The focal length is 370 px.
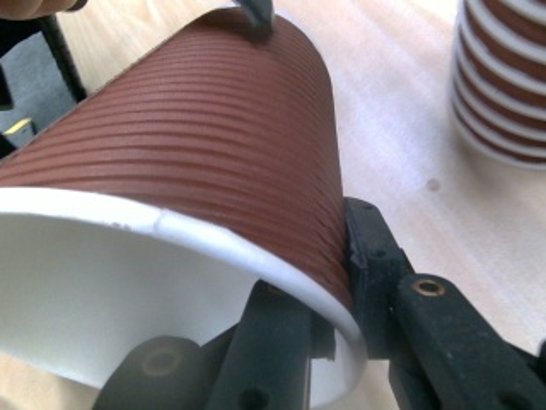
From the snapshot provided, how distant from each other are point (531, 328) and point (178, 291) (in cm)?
14.9

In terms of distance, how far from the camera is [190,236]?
59 mm

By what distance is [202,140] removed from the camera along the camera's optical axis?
7.1 centimetres

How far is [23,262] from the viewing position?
0.11m

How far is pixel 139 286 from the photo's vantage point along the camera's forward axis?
0.15 m

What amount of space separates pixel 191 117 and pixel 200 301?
0.11 meters

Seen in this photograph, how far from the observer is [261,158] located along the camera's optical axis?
2.98 inches

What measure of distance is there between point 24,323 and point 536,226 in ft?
0.65

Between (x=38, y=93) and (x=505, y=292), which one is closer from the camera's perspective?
(x=505, y=292)

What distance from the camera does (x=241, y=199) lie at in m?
0.07

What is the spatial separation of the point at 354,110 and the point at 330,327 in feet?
0.52

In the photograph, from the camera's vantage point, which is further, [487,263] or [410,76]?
[410,76]

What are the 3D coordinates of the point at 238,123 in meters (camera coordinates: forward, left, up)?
(0.078, 0.007, 0.017)

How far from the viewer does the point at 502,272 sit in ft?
0.51

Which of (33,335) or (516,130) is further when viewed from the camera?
(516,130)

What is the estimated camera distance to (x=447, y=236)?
0.17 metres

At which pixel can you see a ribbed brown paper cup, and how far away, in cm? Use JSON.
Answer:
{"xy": [195, 146], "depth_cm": 7.0}

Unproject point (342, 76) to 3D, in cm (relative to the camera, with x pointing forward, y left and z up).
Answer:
(21.8, -4.1, 7.7)
